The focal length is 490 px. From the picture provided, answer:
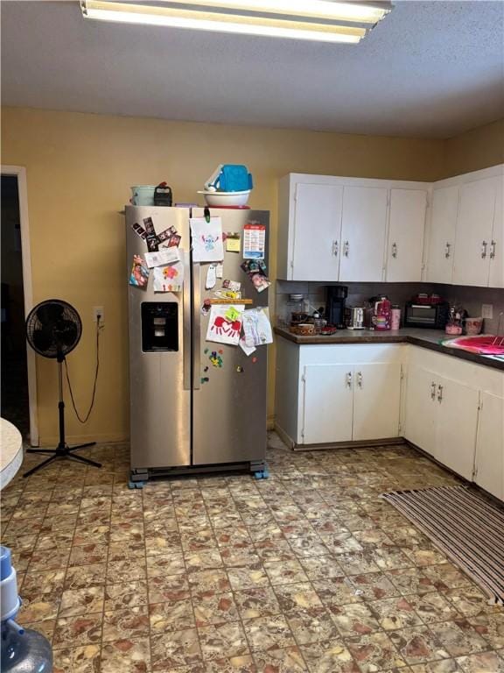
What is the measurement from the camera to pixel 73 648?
73.2 inches

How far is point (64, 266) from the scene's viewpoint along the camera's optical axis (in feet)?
12.2

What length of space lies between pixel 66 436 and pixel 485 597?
303cm

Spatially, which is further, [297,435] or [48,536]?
[297,435]

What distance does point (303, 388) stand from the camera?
3.69m

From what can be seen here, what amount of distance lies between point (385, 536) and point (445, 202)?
2.55m

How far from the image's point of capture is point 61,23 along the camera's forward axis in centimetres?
222

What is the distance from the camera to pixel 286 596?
216 cm

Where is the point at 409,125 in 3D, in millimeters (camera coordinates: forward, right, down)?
(3844, 1230, -1639)

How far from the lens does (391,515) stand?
2.86m

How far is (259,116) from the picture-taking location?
142 inches

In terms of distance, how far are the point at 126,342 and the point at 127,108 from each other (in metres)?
1.70

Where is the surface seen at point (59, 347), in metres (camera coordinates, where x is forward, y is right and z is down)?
(3.39, -1.32, 0.08)

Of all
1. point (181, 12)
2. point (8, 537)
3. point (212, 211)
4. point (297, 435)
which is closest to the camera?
point (181, 12)

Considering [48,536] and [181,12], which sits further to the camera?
[48,536]

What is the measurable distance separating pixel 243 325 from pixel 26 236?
1.78m

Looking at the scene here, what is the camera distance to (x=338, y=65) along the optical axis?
2.66m

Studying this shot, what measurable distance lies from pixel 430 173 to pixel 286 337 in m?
1.99

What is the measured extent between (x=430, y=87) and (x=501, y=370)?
1747 mm

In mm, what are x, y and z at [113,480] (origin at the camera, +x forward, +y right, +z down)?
(3268, -918, 953)

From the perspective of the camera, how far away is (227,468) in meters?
3.37

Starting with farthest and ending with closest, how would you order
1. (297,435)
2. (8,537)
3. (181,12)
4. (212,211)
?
(297,435)
(212,211)
(8,537)
(181,12)

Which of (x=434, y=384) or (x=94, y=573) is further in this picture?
(x=434, y=384)
